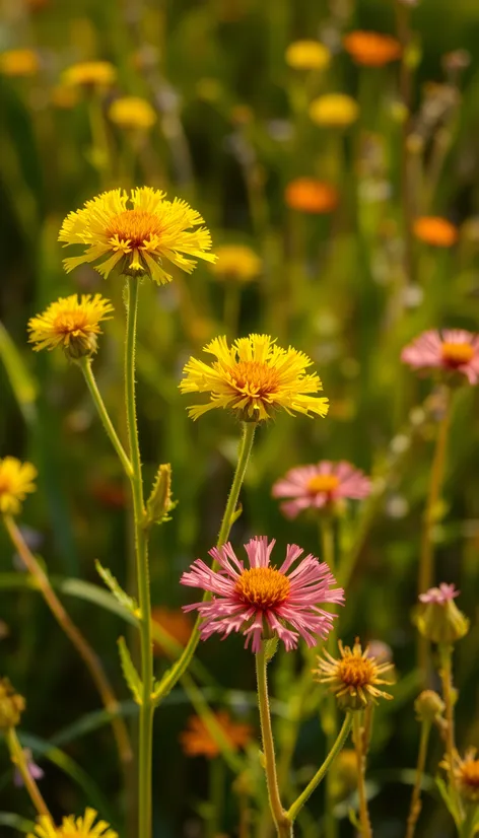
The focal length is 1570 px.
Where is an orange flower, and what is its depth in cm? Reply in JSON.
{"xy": [205, 739], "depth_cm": 61.7}
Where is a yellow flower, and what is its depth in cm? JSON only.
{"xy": [136, 233], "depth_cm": 42.2}
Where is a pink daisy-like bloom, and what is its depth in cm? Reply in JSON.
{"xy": [264, 595], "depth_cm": 41.1}
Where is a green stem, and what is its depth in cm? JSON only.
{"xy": [221, 540], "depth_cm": 42.6}
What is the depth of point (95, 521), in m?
0.78
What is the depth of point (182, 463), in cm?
72.8
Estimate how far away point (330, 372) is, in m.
0.82
